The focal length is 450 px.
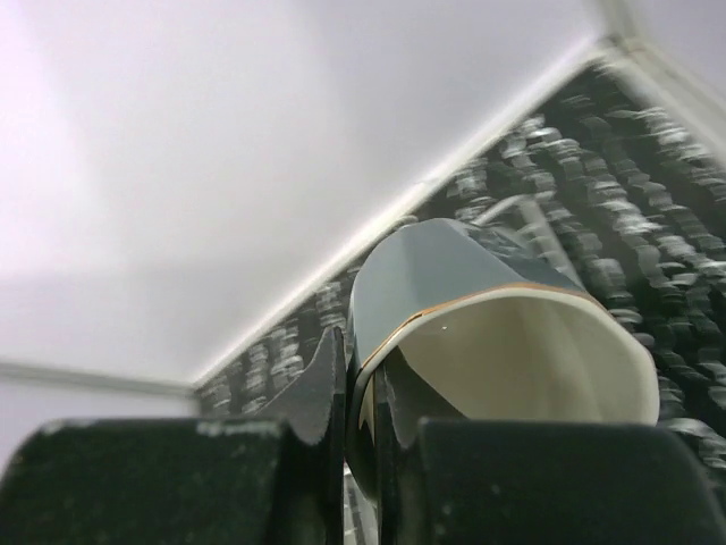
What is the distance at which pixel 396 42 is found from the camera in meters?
0.58

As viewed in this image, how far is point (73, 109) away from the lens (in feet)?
1.78

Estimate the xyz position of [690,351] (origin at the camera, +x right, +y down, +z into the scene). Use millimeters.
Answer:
(334, 76, 454)

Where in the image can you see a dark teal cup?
[477,308]

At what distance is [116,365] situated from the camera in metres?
1.01

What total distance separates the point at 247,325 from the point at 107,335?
28.6cm

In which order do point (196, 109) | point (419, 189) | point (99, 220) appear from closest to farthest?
point (196, 109) → point (99, 220) → point (419, 189)

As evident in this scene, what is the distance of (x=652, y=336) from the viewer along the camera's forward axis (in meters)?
0.48

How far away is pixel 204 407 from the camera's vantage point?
1092 millimetres

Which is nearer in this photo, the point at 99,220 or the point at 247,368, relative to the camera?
the point at 99,220

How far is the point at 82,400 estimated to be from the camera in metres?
0.98

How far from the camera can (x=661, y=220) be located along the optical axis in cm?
50.8

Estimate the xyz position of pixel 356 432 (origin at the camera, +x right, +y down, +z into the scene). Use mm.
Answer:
(-3, 40, 116)

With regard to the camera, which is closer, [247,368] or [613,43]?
[613,43]

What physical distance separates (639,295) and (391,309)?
1.580ft

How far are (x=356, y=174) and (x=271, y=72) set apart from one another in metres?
0.22

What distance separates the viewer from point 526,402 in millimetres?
176

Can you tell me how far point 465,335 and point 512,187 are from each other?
522mm
